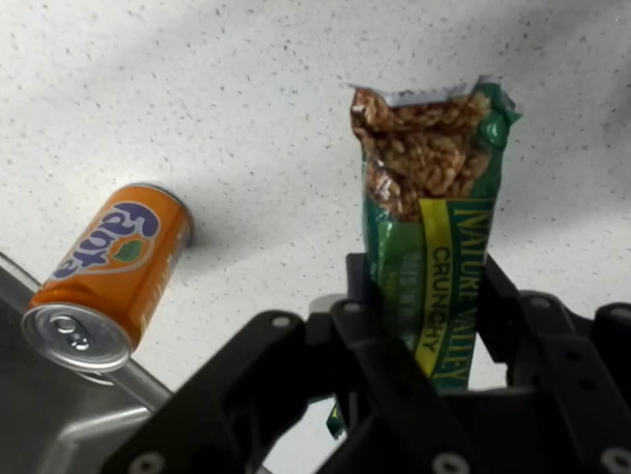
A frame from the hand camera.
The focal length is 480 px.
**Please tell me the depth of the packet at [432, 190] as seen from the camera. Measure in mm. Digits only.**
127

**Who's closer to the camera, pixel [627, 311] or pixel [167, 236]?**
pixel [627, 311]

**what depth is pixel [185, 148] at
Measure in mm. Digits only.**
290

**For the log: distance between the packet at [432, 190] and pixel [380, 273], in mm? Digits only.**
28

**Depth ordering question: pixel [319, 247] in front of pixel [53, 79] relative to the camera? True or false?**
false

